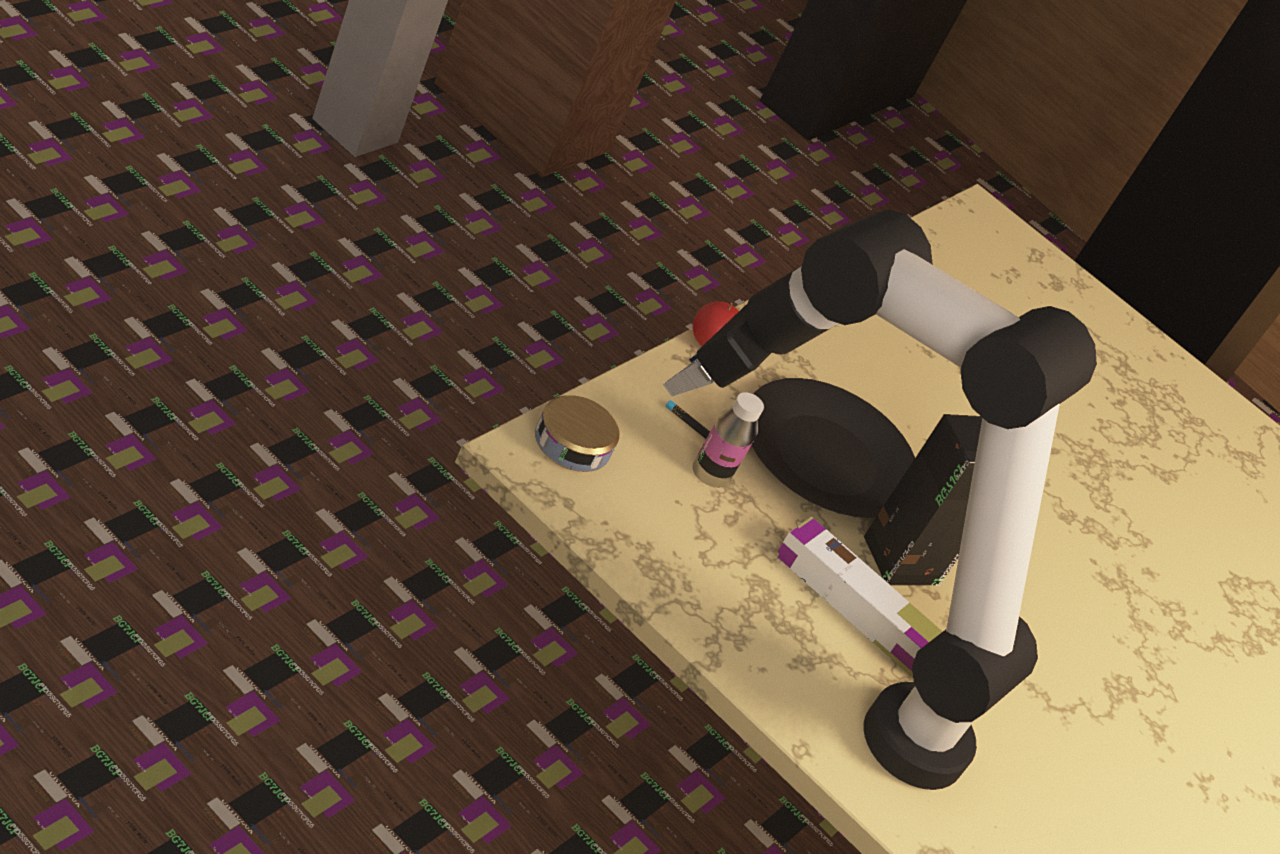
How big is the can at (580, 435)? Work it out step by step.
True span ≈ 8.3 cm
Endpoints: (541, 416), (613, 451)
Span in the image = √((613 − 541)² + (451 − 416)²) = 80 px
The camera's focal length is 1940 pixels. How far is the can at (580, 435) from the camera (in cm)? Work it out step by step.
Distance = focal length × true span / span in the image = 1940 × 8.3 / 80 = 201.3 cm
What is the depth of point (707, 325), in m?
2.216
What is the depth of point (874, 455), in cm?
221.8
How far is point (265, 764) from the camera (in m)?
2.632
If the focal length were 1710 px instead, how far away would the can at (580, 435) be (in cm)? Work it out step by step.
Distance = focal length × true span / span in the image = 1710 × 8.3 / 80 = 177.4 cm
